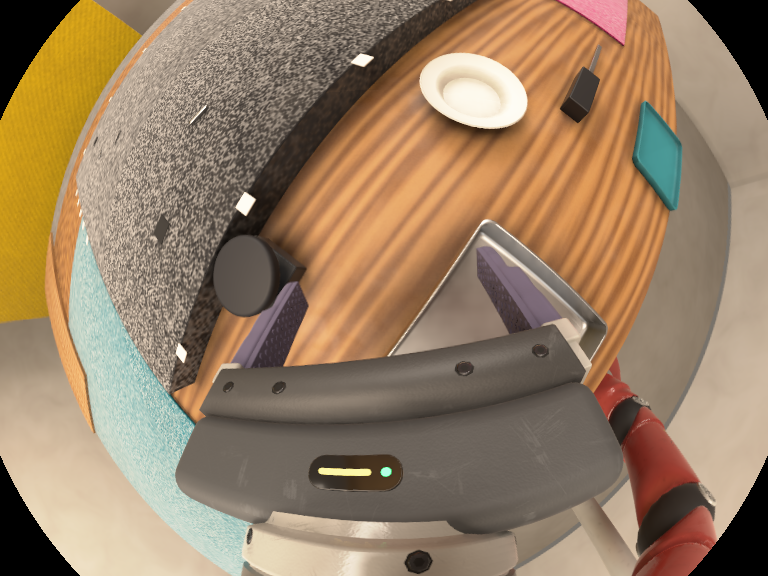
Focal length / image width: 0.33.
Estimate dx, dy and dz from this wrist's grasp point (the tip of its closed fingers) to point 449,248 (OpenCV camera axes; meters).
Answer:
(0.055, -0.029, 0.061)

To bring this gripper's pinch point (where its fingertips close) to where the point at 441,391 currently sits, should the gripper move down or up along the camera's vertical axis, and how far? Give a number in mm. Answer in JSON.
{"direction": "down", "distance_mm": 29}

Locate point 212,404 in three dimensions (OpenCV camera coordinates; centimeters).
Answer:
(-5.3, 3.6, 6.0)

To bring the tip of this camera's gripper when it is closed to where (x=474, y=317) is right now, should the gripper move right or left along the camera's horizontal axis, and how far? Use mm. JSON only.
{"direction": "right", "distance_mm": 77}

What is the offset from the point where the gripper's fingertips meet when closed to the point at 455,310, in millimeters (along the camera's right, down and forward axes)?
(60, 25, 59)

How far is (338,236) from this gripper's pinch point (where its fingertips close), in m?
0.094

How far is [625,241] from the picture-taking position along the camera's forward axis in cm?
18.7

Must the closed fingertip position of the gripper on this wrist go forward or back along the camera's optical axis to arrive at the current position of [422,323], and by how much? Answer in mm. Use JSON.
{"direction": "forward", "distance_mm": 63}

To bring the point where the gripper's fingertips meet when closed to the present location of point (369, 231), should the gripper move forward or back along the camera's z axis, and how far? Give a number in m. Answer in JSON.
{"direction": "forward", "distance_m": 0.069}

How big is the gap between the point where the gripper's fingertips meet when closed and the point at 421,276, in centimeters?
7.2

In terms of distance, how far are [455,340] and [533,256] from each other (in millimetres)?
98

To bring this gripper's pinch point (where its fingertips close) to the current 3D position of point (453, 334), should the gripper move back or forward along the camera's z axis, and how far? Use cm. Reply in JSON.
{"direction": "forward", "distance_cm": 6.0}

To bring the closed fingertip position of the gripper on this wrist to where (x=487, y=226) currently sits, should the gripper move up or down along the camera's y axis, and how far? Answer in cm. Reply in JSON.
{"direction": "up", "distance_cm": 4.3}

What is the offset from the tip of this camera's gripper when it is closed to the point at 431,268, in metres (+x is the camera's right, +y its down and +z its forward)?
(0.039, -0.011, 0.064)

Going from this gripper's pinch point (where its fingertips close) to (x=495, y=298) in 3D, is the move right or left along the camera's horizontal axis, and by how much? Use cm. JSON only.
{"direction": "right", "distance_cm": 5.4}

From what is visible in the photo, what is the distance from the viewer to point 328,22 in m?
0.168

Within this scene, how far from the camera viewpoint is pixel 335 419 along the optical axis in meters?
0.052

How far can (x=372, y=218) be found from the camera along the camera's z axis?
221 millimetres

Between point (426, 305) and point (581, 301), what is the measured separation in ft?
0.450

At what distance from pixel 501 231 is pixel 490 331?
88 mm
